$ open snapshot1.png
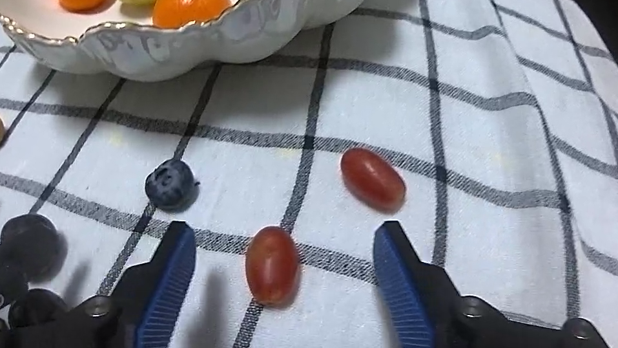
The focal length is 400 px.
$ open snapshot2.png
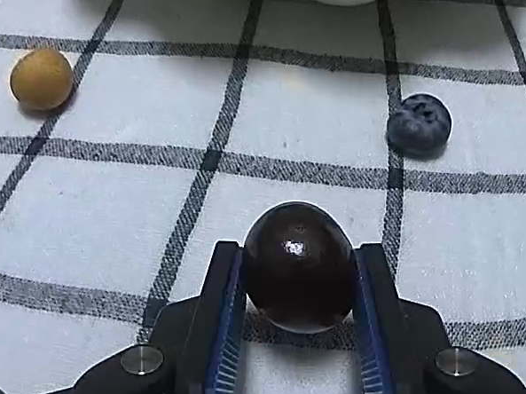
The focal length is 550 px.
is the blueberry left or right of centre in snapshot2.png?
right

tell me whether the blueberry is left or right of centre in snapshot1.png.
left

